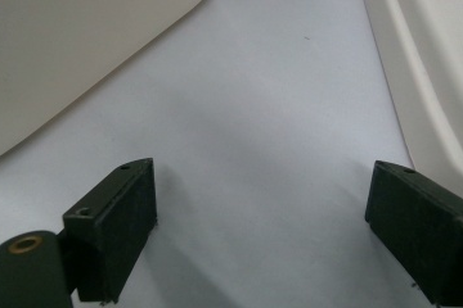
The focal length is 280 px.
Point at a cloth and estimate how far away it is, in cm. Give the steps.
Position in the image: (264, 128)
Edges: (8, 154), (407, 154)
Span in pixels = 407 - 8 = 399 px
Actual span ~ 17.0 cm
Depth = focal length * actual span / span in pixels = 280 * 17.0 / 399 = 11.9 cm
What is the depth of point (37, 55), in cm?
9.7
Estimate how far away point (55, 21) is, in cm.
9.5
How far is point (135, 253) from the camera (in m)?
0.077
